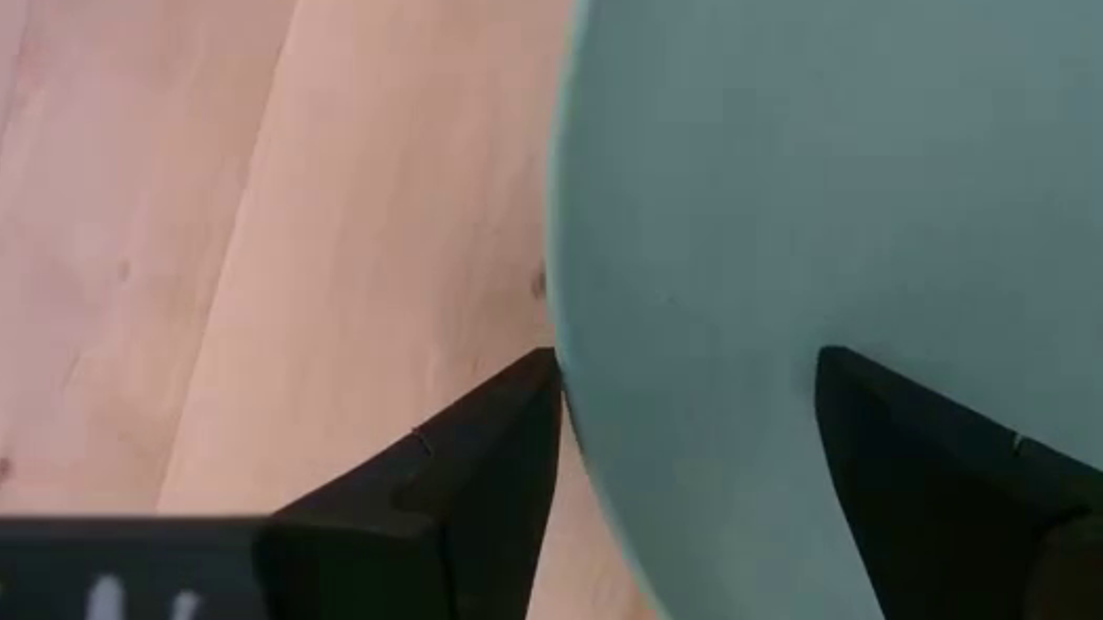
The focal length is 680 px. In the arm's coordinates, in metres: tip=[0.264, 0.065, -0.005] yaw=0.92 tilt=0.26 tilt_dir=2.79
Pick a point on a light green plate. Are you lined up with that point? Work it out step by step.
Light green plate: pixel (927, 137)
Where the gripper would land: (690, 390)
Error right in the image: about 0.035 m
Error up in the image: about 0.039 m
Image right, in the arm's axes = (cos(yaw), sin(yaw)) = (cos(0.92), sin(0.92)) = (0.606, 0.796)
Image up, in the arm's axes = (-sin(yaw), cos(yaw)) = (-0.796, 0.606)
Move = error right * image right + error up * image up = 0.035 * (0.606, 0.796) + 0.039 * (-0.796, 0.606) = (-0.010, 0.051) m
Goal = tip + move = (0.264, 0.065) + (-0.010, 0.051) = (0.254, 0.116) m
Distance to move = sqrt((-0.010)^2 + 0.051^2) = 0.052 m
Lined up (within 0.02 m)? 0.052 >= 0.02, so no
